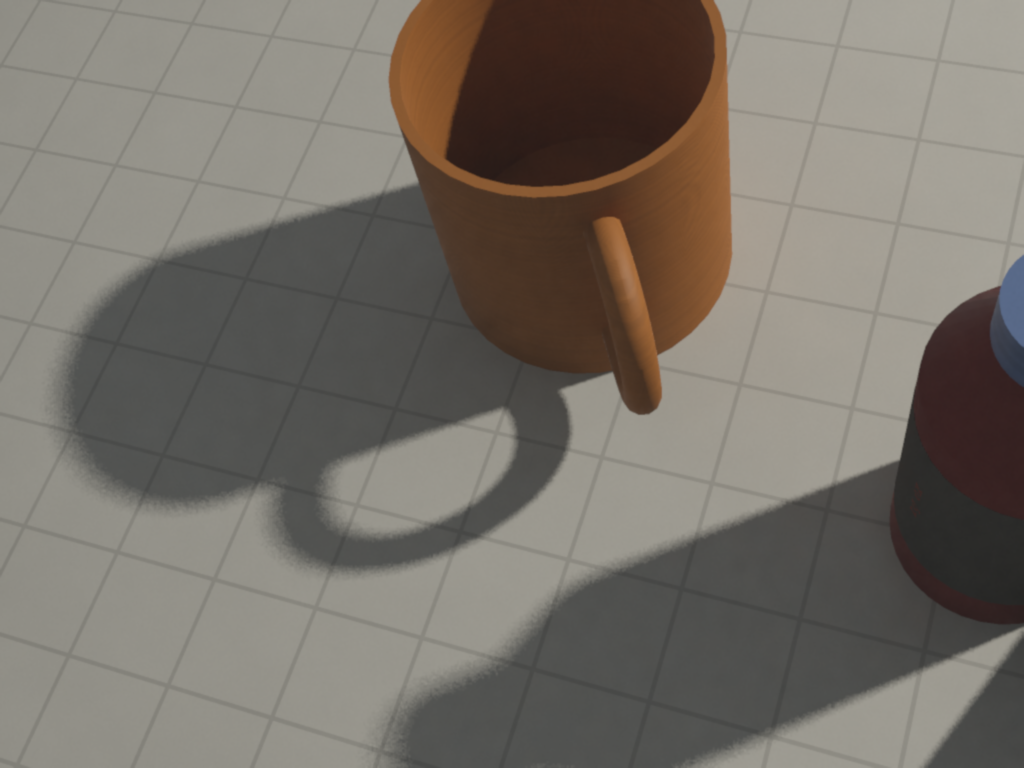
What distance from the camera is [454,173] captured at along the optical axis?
34.7 centimetres

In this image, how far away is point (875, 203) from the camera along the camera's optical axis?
429 millimetres

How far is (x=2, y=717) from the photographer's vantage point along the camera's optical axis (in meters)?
0.393

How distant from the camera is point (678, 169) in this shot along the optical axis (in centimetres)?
34.8

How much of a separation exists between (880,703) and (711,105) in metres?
0.156

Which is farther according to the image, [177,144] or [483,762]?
[177,144]

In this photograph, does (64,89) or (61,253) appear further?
(64,89)

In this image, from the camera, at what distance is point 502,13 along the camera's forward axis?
15.65 inches

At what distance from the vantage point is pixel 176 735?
15.07 inches

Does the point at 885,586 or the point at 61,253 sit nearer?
the point at 885,586

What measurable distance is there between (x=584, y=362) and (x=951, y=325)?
125mm

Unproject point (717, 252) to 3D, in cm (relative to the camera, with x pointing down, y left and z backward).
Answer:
(-3.7, -5.8, -40.1)

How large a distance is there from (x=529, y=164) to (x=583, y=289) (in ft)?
0.290

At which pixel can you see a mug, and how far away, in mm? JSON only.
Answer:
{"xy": [567, 128], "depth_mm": 447}

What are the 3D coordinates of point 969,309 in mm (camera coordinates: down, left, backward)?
(-16, -100, -310)

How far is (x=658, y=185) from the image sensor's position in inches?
13.68

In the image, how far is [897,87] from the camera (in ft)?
1.471

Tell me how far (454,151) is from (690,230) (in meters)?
0.084
